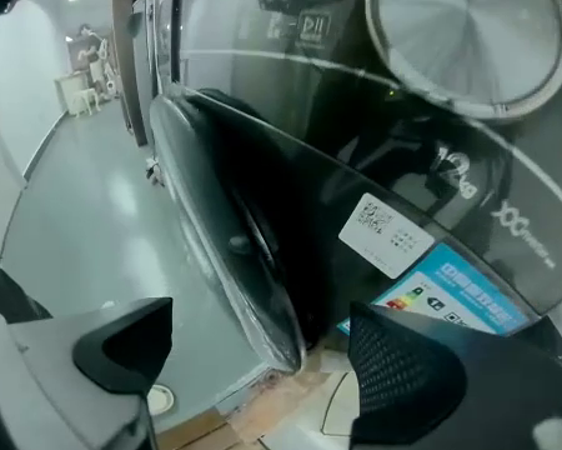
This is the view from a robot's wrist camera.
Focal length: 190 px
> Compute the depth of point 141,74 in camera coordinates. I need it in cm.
roughly 56.5 cm
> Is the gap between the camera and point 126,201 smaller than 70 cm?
no
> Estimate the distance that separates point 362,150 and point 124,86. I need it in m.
roughly 1.790 m
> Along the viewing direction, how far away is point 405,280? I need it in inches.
roughly 3.4 in
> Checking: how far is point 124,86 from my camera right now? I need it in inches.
roughly 36.5 in
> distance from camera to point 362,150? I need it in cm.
roughly 7.7 cm
